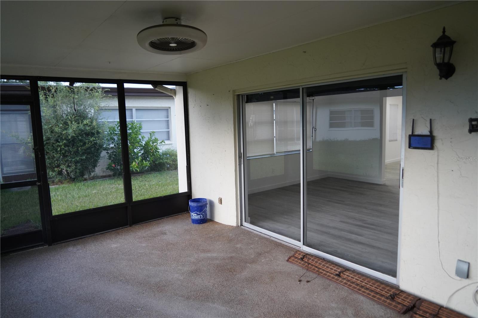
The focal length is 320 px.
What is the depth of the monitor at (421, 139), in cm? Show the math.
Edge pixels: (430, 118), (430, 150)
True size ≈ 27.0 cm
Size in the image = 150 - 118 = 32 px
Depth = focal length × true size / size in the image = 320 × 27.0 / 32 = 270.0 cm
